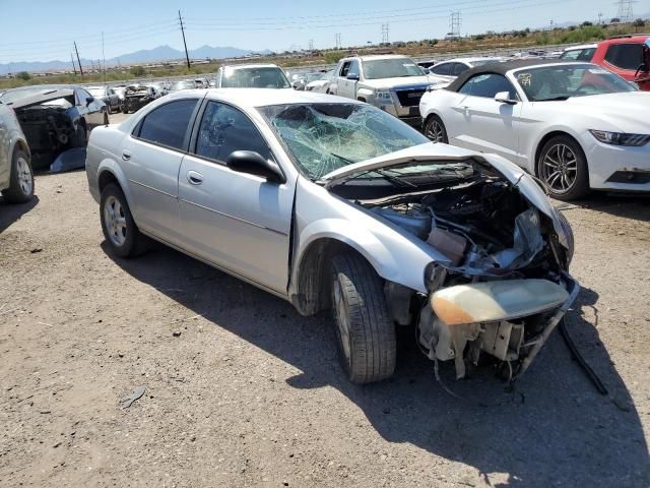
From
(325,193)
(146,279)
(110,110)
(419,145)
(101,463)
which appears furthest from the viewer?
(110,110)

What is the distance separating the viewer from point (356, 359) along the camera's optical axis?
3068 millimetres

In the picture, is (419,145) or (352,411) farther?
(419,145)

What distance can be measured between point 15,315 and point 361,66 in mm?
10785

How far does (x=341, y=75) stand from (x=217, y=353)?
469 inches

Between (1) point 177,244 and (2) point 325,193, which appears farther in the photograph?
(1) point 177,244

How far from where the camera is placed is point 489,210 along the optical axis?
139 inches

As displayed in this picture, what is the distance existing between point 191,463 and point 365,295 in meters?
1.22

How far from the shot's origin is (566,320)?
389 centimetres

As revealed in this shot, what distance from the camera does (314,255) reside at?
3.41m

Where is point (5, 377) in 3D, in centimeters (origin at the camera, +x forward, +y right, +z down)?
(359, -205, 86)

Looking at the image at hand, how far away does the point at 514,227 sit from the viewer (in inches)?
131

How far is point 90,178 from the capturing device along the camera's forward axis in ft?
18.6

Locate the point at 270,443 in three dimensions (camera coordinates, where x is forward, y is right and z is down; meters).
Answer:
(2.86, -0.28, 1.02)

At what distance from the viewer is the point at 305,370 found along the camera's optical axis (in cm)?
349

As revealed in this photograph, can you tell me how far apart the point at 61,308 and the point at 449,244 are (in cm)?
326

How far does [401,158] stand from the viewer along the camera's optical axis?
329 centimetres

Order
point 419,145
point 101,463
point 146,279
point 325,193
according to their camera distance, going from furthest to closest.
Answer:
point 146,279 → point 419,145 → point 325,193 → point 101,463

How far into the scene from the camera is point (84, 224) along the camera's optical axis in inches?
275

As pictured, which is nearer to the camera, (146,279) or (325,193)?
(325,193)

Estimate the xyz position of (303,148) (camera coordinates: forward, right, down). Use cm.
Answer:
(379, -15, -65)

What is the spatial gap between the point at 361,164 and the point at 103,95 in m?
26.6

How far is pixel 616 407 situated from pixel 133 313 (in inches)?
134
